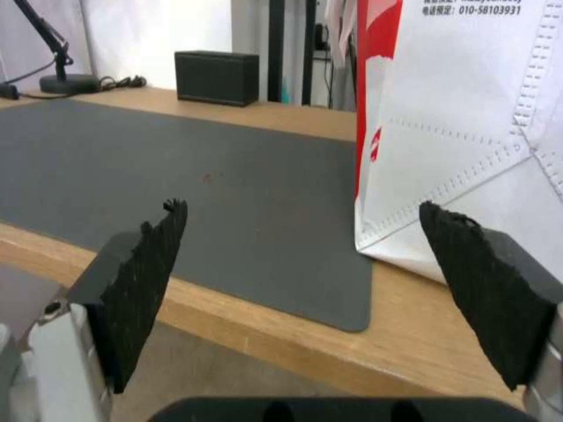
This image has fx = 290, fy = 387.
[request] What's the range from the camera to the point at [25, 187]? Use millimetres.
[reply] 355
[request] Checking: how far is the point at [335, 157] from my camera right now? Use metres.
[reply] 0.464
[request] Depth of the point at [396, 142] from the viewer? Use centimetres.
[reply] 22.0
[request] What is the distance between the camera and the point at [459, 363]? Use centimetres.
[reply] 17.7
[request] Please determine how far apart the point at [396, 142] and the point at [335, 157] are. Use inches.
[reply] 9.7
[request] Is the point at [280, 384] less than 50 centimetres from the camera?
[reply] No.
